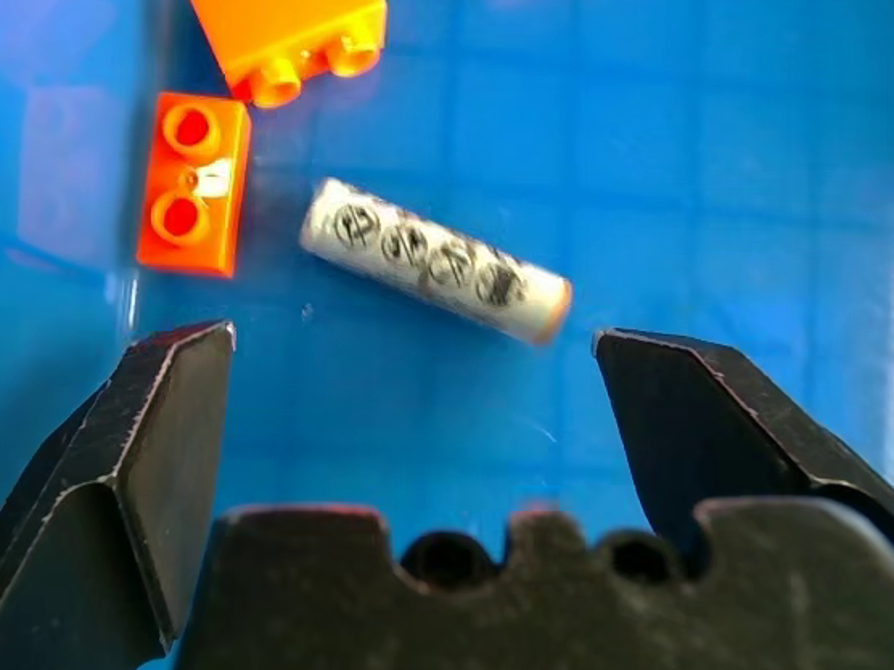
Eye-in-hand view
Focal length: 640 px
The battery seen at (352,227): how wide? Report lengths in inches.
0.6 inches.
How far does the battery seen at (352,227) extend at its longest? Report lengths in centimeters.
5.2 centimeters.
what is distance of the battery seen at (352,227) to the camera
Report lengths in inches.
4.6 inches.
